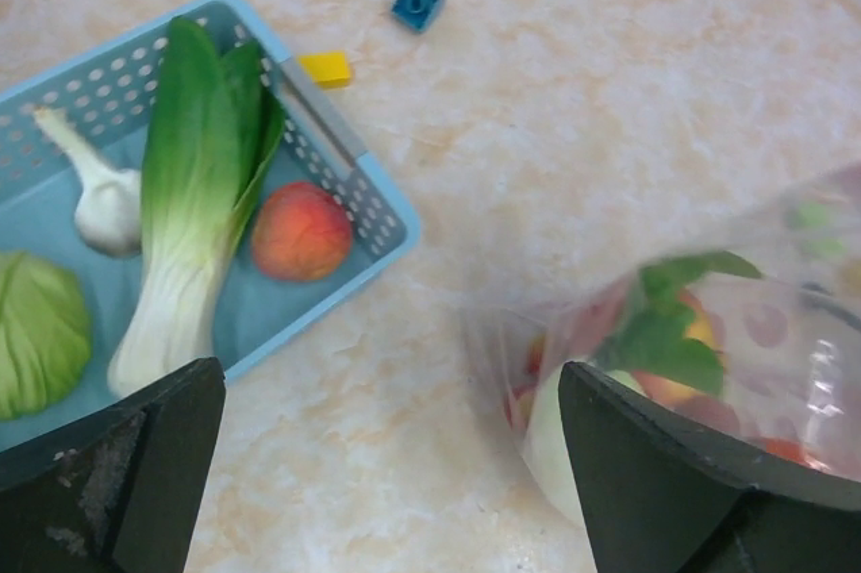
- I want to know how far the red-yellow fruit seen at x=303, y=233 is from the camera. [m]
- 0.359 metres.
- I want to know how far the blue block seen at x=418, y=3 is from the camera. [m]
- 0.477 metres.
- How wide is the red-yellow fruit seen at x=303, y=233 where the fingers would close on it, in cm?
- 6.3 centimetres.
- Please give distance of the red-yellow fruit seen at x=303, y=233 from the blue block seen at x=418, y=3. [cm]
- 24.7 centimetres.
